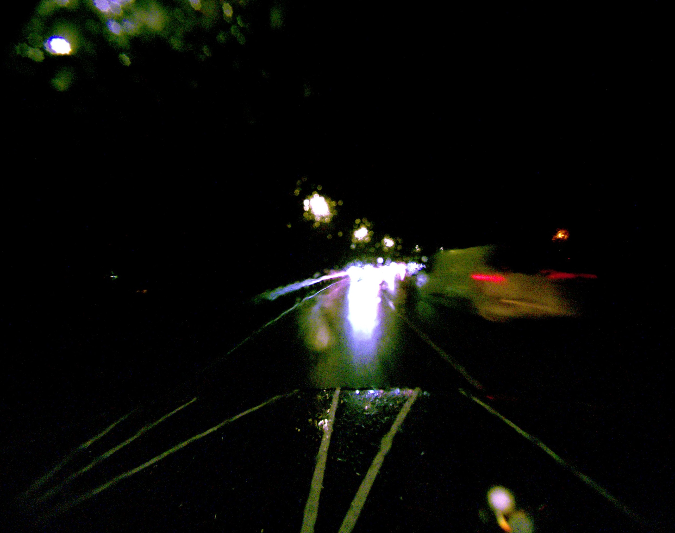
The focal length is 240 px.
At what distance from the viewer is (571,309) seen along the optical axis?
3.65 metres

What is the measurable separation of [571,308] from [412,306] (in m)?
6.08

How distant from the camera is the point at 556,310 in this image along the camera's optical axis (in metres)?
3.63

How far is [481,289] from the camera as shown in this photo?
4936mm

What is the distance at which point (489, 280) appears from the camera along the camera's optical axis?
462 cm

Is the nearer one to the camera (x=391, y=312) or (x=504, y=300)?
(x=504, y=300)

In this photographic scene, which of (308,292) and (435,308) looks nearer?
(435,308)

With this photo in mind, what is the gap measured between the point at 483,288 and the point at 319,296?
9.43 metres

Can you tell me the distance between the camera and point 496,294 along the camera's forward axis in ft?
14.5

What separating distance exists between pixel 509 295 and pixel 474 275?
113cm

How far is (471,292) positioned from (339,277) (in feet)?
79.9

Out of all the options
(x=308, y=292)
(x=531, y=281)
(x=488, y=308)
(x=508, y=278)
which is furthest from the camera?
(x=308, y=292)

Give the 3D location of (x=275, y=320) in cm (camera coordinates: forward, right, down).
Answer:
(752, -202, 163)

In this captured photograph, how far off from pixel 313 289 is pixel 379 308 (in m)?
8.78

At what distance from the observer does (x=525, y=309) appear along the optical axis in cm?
384

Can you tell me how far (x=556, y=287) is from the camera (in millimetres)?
3674

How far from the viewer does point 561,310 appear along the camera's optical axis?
365cm

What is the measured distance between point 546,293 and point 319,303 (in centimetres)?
857

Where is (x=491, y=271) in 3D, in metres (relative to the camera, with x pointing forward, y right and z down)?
(4.64, 2.98, 0.05)

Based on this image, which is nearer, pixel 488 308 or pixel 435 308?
pixel 488 308

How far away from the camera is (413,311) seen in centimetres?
861

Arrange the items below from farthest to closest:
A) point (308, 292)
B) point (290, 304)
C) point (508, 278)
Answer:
point (308, 292)
point (290, 304)
point (508, 278)

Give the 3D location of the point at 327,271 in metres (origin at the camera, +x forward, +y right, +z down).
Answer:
(38.40, -1.82, 0.41)
